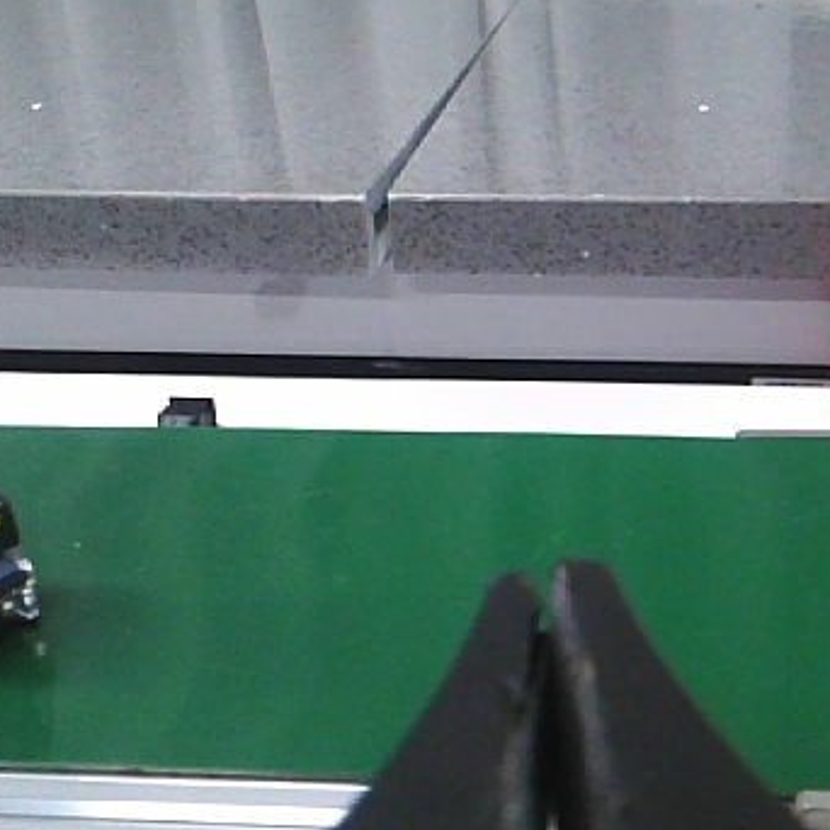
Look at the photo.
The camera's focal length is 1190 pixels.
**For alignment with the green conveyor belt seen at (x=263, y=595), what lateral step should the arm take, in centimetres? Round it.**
left 8 cm

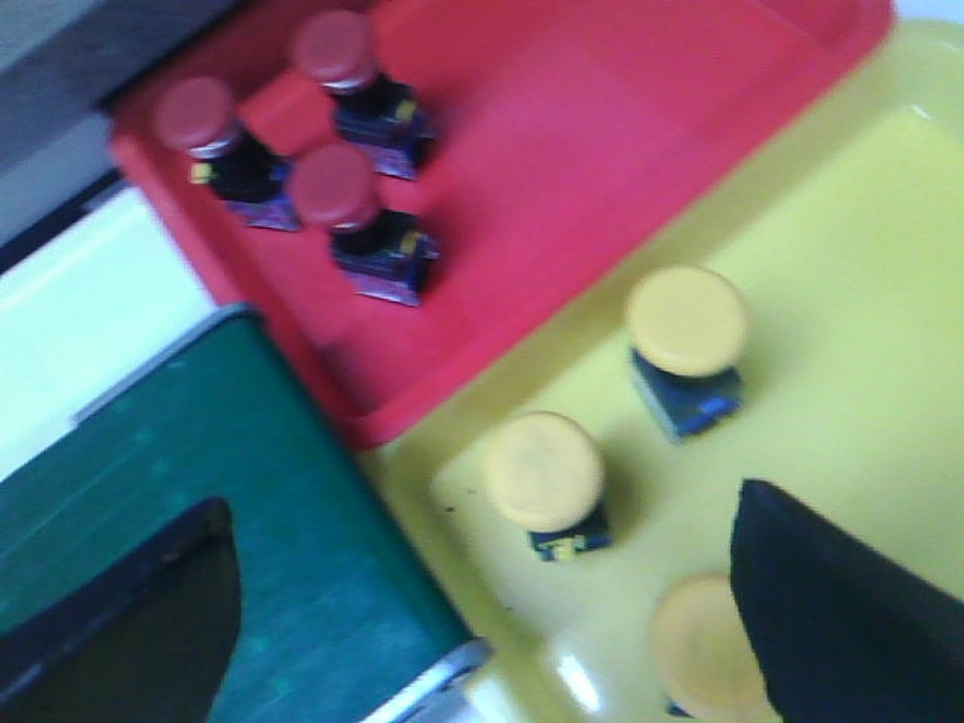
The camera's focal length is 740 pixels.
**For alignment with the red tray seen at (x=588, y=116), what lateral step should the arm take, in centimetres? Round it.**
right 5 cm

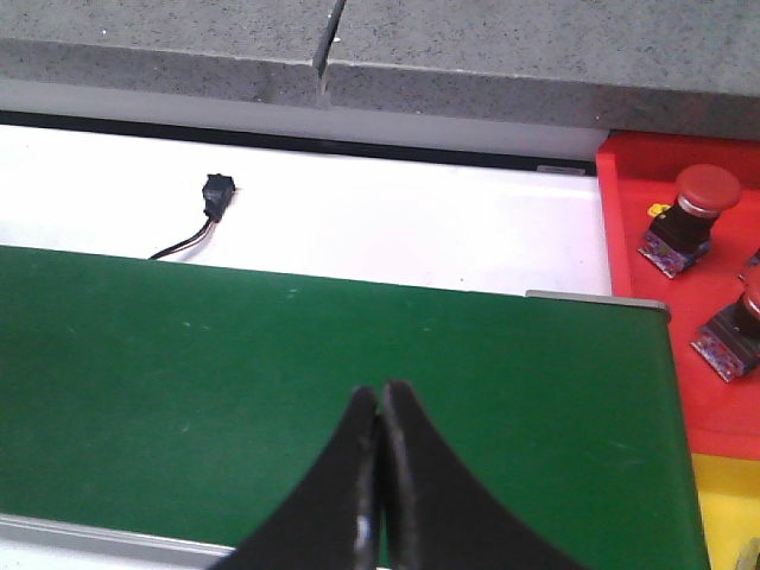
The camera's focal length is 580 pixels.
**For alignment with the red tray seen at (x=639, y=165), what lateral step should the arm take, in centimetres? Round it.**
right 20 cm

